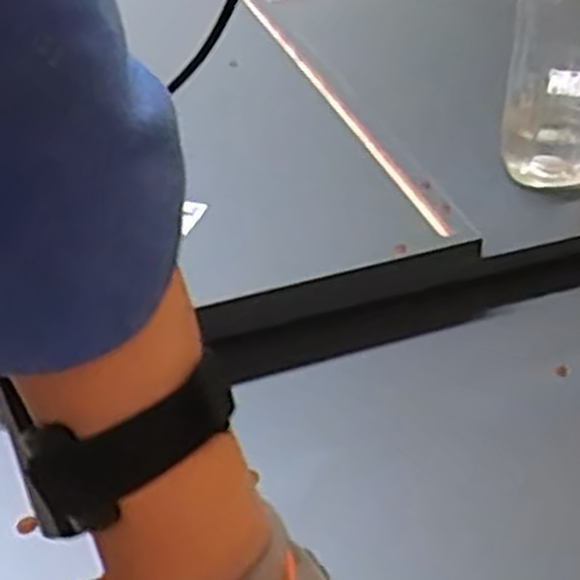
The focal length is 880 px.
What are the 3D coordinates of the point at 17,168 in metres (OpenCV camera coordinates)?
(-0.069, -0.031, 0.223)

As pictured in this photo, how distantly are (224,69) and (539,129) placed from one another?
34.5cm

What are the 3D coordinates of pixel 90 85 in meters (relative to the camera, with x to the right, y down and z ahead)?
(-0.052, -0.054, 0.229)

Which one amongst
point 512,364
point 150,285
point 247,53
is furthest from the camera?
point 247,53

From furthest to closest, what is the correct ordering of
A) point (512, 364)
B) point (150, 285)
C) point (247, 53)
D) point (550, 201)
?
point (247, 53), point (550, 201), point (512, 364), point (150, 285)

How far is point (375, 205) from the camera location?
2.352 ft

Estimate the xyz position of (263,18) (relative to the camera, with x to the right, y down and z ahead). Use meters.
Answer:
(-0.030, -0.307, 0.980)

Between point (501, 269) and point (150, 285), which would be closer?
point (150, 285)

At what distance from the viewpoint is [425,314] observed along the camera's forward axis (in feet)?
2.167

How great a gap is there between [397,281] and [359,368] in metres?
0.069

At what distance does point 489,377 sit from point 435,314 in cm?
6.5

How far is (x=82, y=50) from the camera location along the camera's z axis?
0.747ft

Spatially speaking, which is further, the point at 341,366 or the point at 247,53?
the point at 247,53

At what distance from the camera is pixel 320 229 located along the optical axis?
2.488 feet

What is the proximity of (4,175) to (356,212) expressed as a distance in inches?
20.72

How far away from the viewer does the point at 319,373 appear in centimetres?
63.2

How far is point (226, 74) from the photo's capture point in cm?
90.2

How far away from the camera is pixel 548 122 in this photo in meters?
0.719

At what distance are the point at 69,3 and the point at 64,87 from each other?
0.023 m

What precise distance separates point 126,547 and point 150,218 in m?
0.107

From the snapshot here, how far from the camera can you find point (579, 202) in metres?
0.705

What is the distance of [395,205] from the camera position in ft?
2.304

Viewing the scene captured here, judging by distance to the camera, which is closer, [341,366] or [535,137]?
[341,366]
